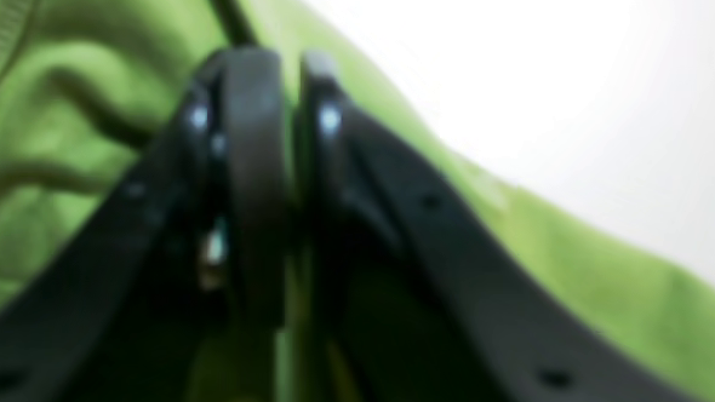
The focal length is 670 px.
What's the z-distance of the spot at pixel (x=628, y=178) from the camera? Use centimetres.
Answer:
about 15.2 cm
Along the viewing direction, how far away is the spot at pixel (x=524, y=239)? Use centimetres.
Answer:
about 14.6 cm
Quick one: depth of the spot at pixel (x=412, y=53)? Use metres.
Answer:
about 0.161 m
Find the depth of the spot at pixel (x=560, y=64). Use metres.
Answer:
about 0.159 m
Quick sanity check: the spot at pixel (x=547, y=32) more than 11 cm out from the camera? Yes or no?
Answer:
yes
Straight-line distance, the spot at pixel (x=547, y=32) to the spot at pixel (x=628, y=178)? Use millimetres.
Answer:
about 39 mm
